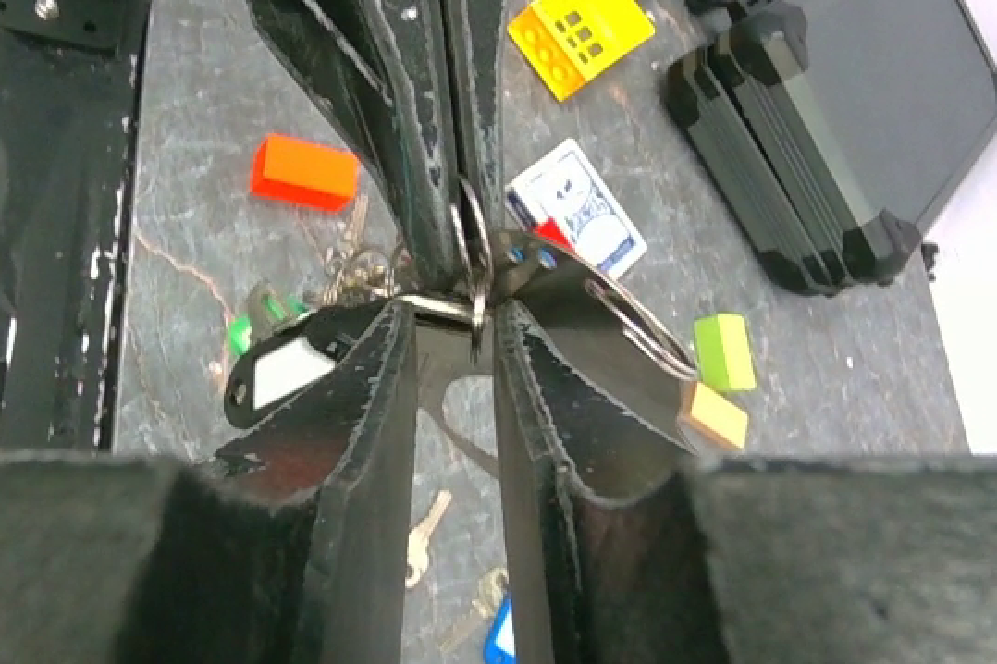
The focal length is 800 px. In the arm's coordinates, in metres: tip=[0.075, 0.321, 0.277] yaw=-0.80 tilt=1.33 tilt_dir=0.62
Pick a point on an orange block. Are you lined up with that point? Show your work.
Orange block: pixel (307, 174)
Going straight down, the gripper lands at: (159, 459)
Error right in the picture ~ 0.050 m
Error up in the picture ~ 0.144 m
Picture right, in the arm's axes = (cos(yaw), sin(yaw)) = (cos(-0.80), sin(-0.80)) = (0.697, -0.717)
Picture up, in the arm's axes = (-sin(yaw), cos(yaw)) = (0.717, 0.697)
Move = error right * picture right + error up * picture up = 0.050 * (0.697, -0.717) + 0.144 * (0.717, 0.697) = (0.138, 0.065) m
New position = tip + move = (0.075, 0.321) + (0.138, 0.065) = (0.213, 0.386) m
Distance to move = sqrt(0.138**2 + 0.065**2) = 0.153 m
Lined up (within 0.02 m)? 0.153 >= 0.02, so no
